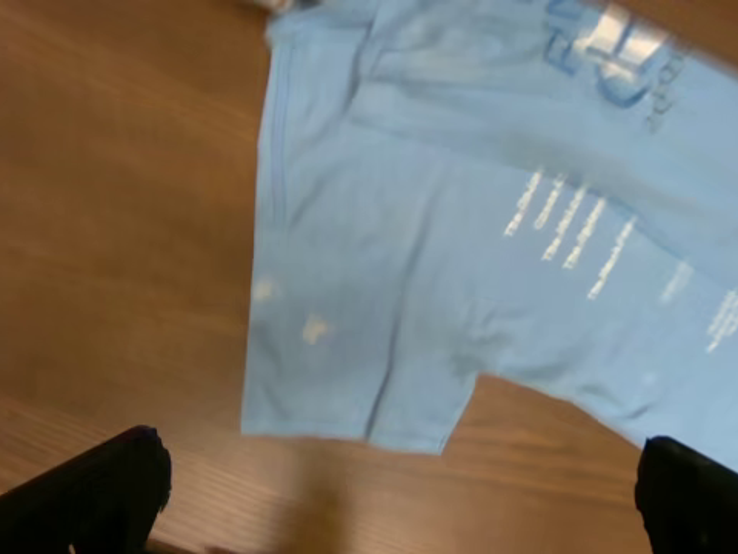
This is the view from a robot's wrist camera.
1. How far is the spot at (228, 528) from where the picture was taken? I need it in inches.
16.7 in
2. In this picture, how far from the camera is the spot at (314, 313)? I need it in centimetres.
41.9 cm
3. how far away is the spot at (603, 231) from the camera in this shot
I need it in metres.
0.423 m
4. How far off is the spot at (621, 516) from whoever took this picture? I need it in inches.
17.1 in
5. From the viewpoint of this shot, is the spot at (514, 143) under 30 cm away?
No
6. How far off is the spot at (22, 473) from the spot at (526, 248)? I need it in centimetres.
45.2 cm
